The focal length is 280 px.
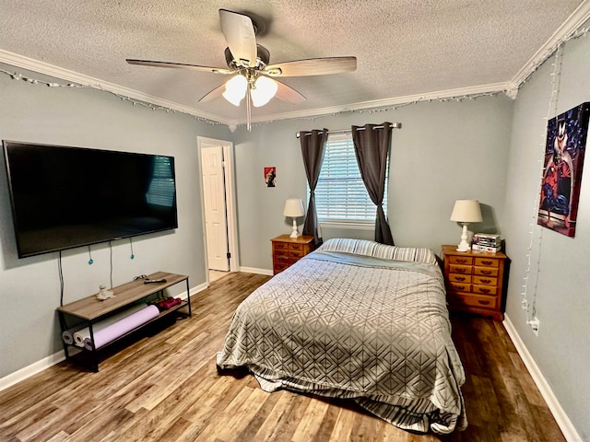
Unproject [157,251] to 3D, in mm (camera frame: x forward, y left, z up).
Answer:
(3316, 1629, -365)

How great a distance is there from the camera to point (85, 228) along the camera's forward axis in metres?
2.51

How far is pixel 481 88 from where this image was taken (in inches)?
119

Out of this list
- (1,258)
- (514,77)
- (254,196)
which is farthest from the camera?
(254,196)

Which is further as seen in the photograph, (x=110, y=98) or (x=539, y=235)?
(x=110, y=98)

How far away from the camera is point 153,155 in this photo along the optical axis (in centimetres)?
313

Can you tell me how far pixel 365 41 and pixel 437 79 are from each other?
3.94 feet

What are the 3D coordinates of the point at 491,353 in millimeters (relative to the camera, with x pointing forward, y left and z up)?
(2393, -1679, -1128)

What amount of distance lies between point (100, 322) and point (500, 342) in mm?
3595

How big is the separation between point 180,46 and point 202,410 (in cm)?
254

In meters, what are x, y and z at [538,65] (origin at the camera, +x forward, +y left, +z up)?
(2.31, -2.01, 1.28)

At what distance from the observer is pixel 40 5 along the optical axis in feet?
5.09

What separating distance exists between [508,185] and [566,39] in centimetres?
152

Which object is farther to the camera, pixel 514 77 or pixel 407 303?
pixel 514 77

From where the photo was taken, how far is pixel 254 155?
14.4ft

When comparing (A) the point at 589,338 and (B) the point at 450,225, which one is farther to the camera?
(B) the point at 450,225

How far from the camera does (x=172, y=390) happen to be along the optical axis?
2055 mm

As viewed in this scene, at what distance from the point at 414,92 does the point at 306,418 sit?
3308 mm

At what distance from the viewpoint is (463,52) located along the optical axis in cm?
222

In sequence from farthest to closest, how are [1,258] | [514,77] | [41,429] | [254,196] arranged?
[254,196], [514,77], [1,258], [41,429]

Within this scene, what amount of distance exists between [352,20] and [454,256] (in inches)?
97.3

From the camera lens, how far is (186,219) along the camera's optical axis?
3697 mm

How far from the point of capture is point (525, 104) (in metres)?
2.62
